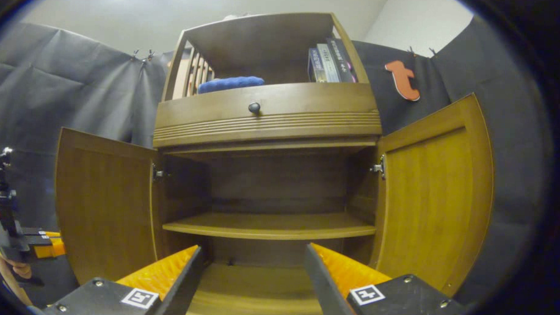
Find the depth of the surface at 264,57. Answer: 83 centimeters
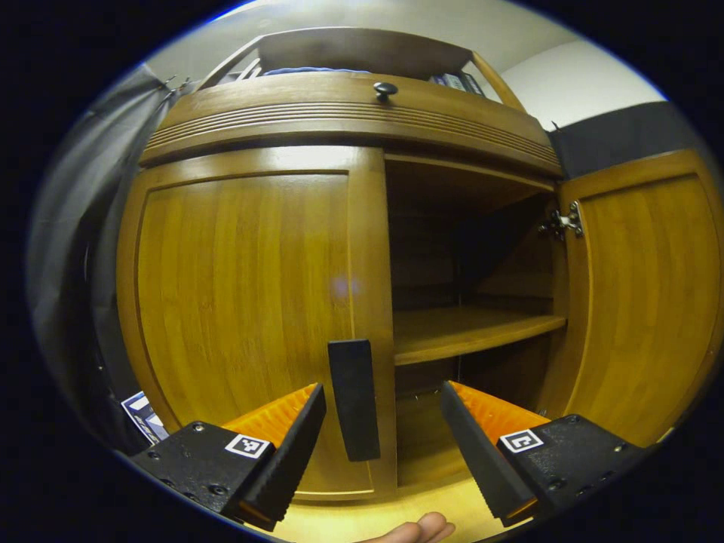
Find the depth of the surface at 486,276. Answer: 45 centimeters
